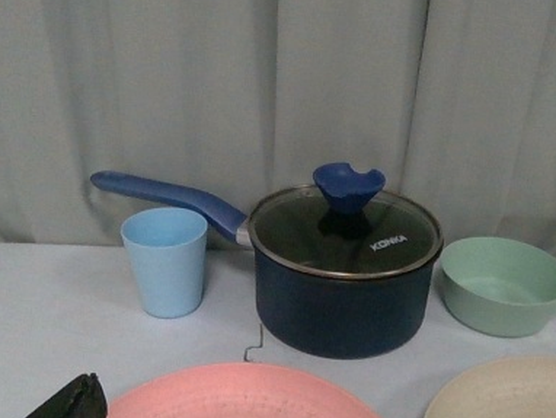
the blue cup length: 102 mm
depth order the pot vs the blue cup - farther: the blue cup
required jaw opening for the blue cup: 65 mm
